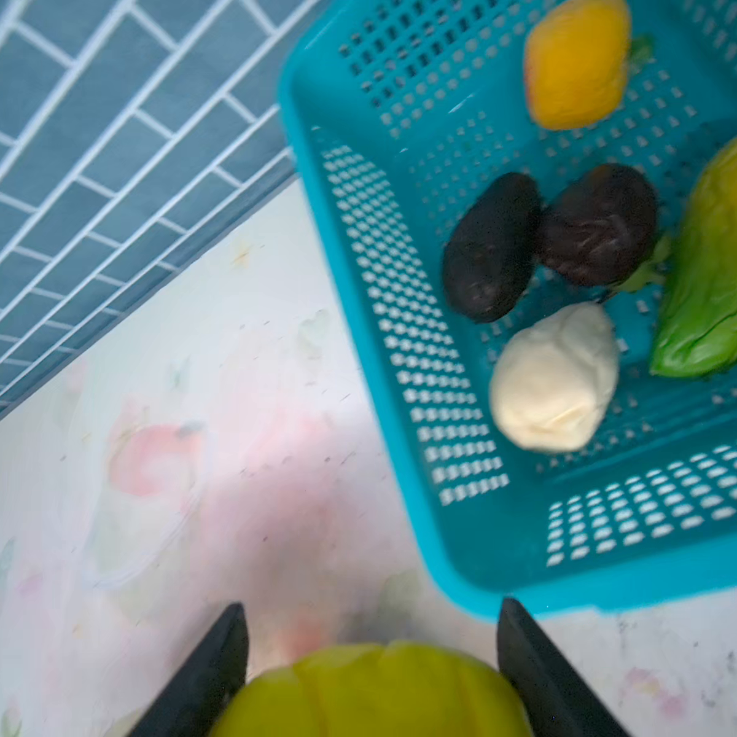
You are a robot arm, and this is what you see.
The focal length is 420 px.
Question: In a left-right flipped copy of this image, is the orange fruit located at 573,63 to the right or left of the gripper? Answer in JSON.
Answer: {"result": "left"}

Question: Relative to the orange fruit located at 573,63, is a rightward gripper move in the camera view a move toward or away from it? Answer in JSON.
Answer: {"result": "toward"}

